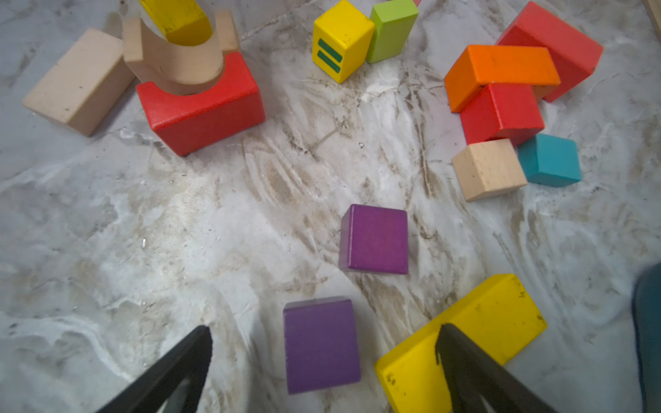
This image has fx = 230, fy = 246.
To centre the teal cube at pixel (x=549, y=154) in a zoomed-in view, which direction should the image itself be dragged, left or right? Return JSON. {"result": "left"}
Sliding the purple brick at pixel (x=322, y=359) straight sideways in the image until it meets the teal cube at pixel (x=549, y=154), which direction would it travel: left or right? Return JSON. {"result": "right"}
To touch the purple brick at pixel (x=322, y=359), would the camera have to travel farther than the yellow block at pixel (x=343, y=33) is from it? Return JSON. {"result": "no"}
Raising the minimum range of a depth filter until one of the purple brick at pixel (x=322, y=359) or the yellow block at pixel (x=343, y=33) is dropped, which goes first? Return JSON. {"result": "the purple brick"}
